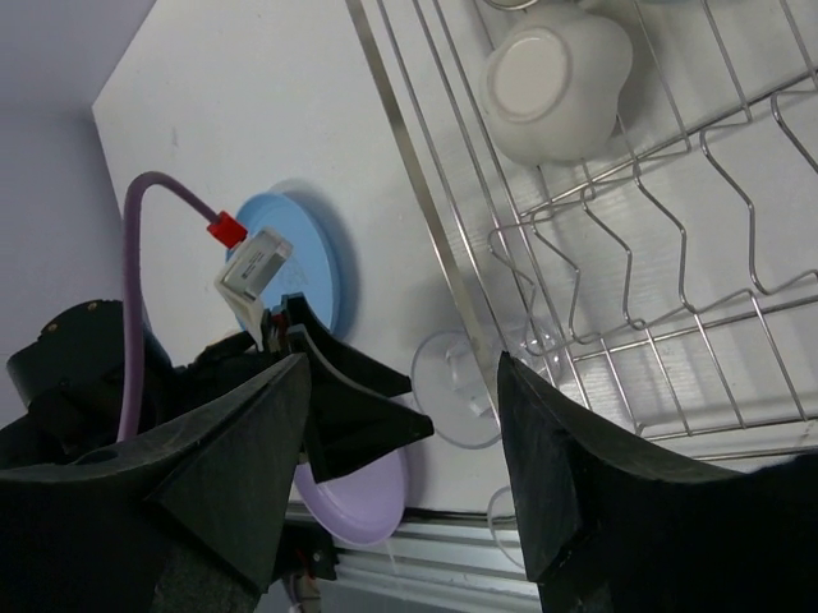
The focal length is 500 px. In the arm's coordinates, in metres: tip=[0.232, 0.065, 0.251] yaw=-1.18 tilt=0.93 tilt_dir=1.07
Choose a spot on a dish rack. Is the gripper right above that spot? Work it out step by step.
Dish rack: pixel (662, 252)
Going straight down, the gripper lands at: (653, 274)
Offset right in the image ~ 0.004 m
Offset up in the image ~ 0.016 m
Image right, in the arm's axes = (cos(yaw), sin(yaw)) = (cos(-1.18), sin(-1.18)) = (0.381, -0.925)
Image up, in the arm's axes = (-sin(yaw), cos(yaw)) = (0.925, 0.381)
Move = offset right * image right + offset up * image up = 0.004 * (0.381, -0.925) + 0.016 * (0.925, 0.381) = (0.016, 0.002) m
Goal = tip + move = (0.232, 0.065) + (0.016, 0.002) = (0.248, 0.067) m
Length of the move = sqrt(0.016**2 + 0.002**2) = 0.016 m
Lined up (within 0.02 m)? 0.016 < 0.02, so yes
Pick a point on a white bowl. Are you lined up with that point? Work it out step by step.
White bowl: pixel (552, 82)
Going straight down, the gripper lands at: (653, 274)
Offset right in the image ~ -0.044 m
Offset up in the image ~ 0.116 m
Image right, in the arm's axes = (cos(yaw), sin(yaw)) = (cos(-1.18), sin(-1.18)) = (0.381, -0.925)
Image up, in the arm's axes = (-sin(yaw), cos(yaw)) = (0.925, 0.381)
Move = offset right * image right + offset up * image up = -0.044 * (0.381, -0.925) + 0.116 * (0.925, 0.381) = (0.091, 0.085) m
Goal = tip + move = (0.232, 0.065) + (0.091, 0.085) = (0.323, 0.150) m
Length of the move = sqrt(0.091**2 + 0.085**2) = 0.125 m
Lined up (within 0.02 m)? 0.125 >= 0.02, so no
